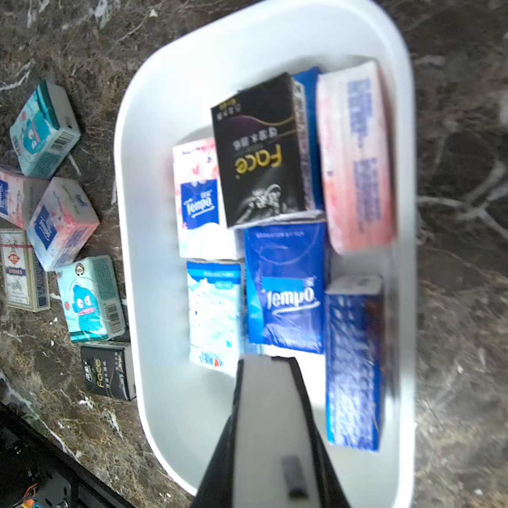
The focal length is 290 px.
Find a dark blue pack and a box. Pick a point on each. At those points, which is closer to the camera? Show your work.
Dark blue pack: pixel (285, 249), depth ≈ 16.5 cm
Box: pixel (45, 134), depth ≈ 26.3 cm
Compare the depths: 16.5 < 26.3
Closer to the camera: dark blue pack
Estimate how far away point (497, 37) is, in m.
0.144
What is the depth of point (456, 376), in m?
0.167
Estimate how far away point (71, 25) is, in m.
0.275
